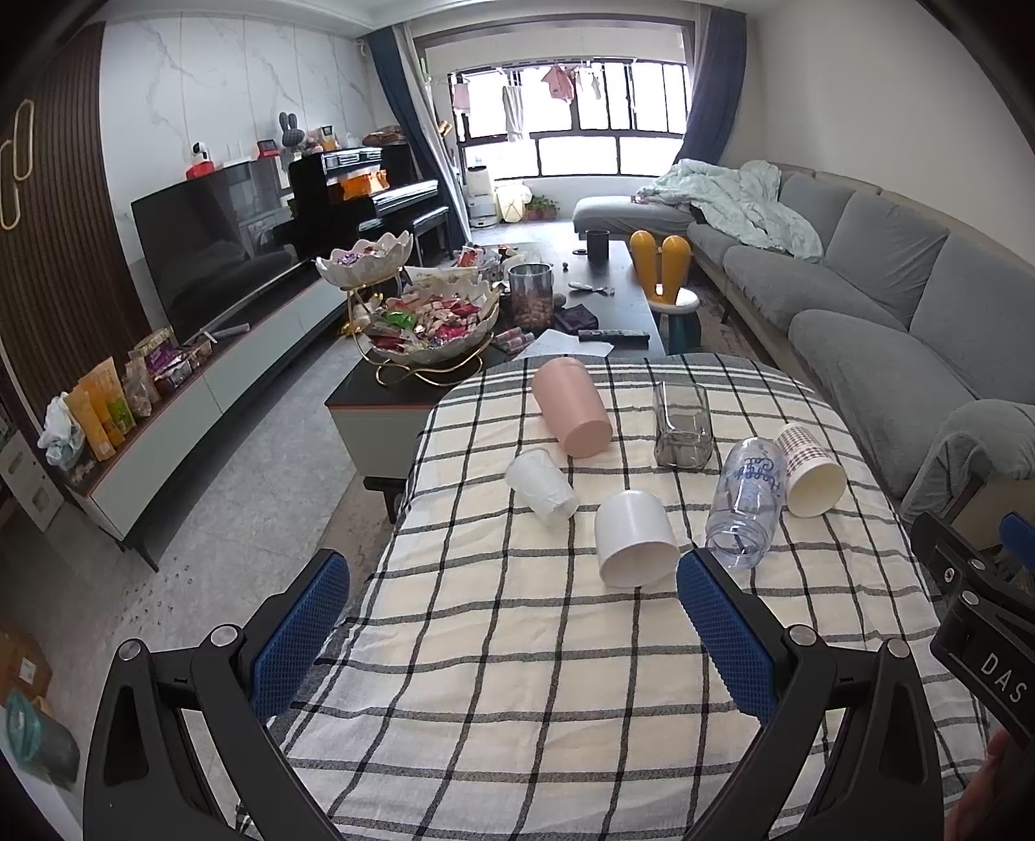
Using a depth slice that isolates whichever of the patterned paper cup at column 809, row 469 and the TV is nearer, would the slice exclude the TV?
Yes.

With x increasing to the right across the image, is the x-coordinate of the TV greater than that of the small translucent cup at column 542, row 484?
No.

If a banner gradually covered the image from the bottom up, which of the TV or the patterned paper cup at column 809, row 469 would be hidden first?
The patterned paper cup.

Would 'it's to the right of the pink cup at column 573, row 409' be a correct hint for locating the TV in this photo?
No.

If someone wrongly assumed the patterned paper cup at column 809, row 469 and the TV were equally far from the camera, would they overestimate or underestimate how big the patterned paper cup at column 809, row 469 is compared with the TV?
Overestimate.

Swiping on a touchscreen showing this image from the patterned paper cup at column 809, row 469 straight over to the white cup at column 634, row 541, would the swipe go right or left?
Left.

